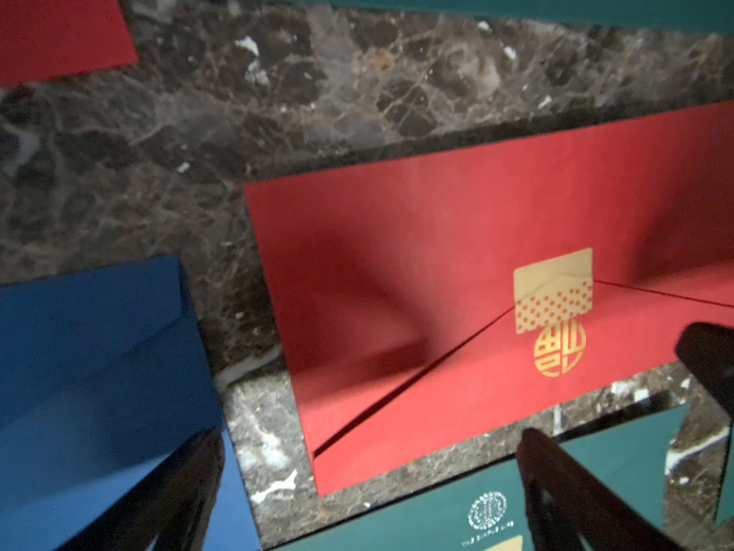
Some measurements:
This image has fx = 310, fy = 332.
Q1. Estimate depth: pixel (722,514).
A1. 8.1 in

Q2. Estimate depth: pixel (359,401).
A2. 4.5 in

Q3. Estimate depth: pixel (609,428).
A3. 6.2 in

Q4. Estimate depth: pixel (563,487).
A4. 3.0 in

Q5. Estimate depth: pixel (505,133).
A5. 4.2 in

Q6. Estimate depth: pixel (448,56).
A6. 3.7 in

